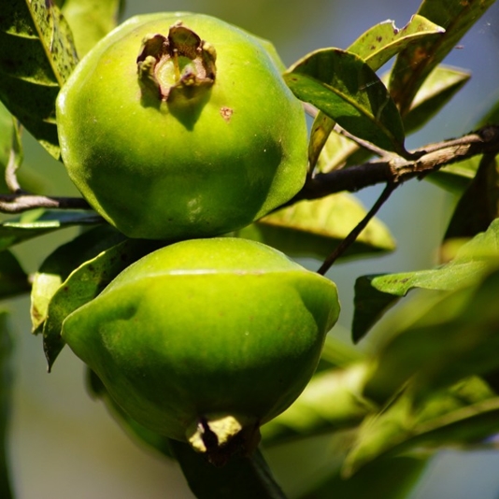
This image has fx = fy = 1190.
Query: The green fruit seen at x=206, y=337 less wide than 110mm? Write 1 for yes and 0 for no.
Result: 1
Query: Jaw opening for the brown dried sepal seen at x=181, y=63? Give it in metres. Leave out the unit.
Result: 0.016
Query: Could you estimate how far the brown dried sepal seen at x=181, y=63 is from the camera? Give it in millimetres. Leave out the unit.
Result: 247
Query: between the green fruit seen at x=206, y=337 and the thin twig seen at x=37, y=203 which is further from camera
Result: thin twig
